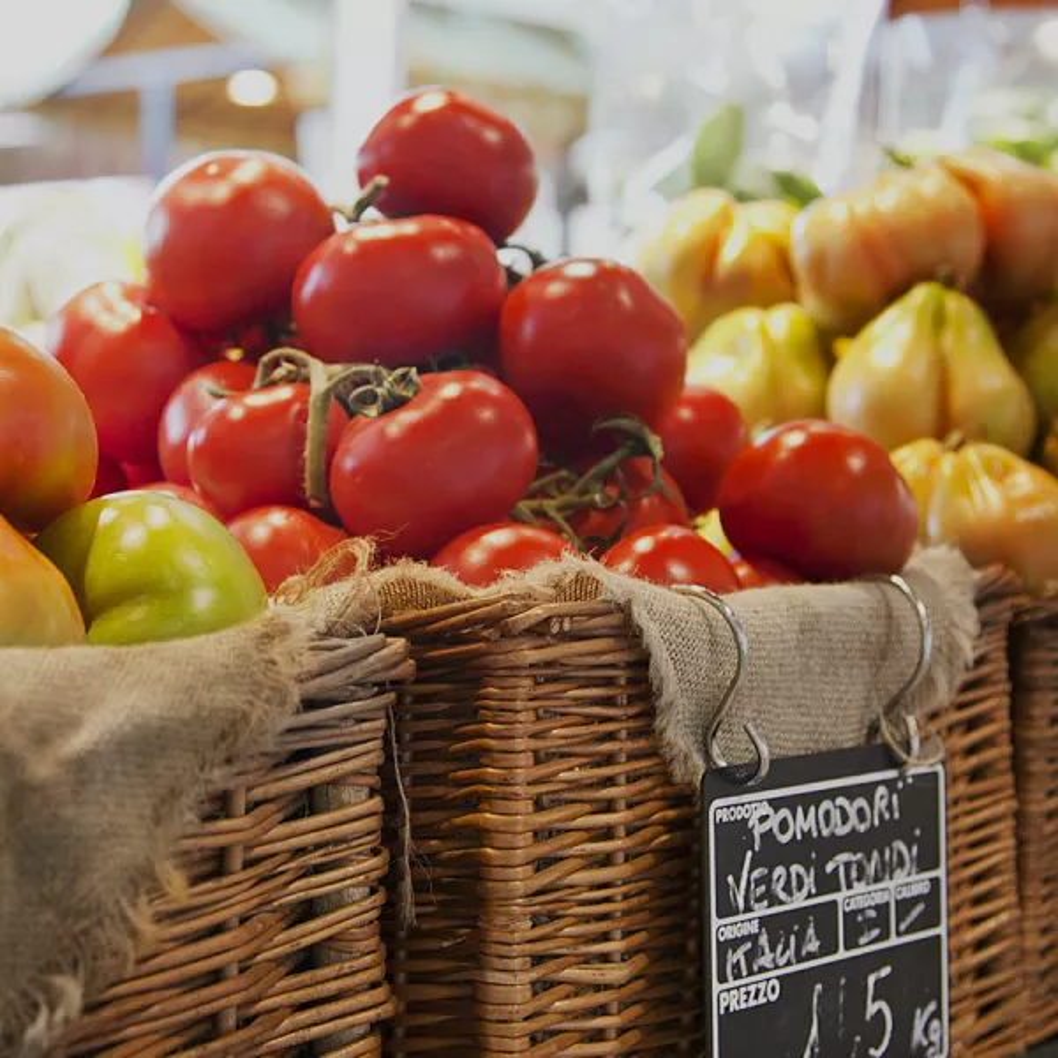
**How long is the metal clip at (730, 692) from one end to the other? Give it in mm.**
around 66 mm

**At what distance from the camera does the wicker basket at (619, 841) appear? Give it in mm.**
around 704 mm

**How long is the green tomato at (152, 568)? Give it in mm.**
around 71 mm

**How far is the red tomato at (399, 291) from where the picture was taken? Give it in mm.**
around 817 mm

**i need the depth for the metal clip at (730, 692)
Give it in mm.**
around 715 mm

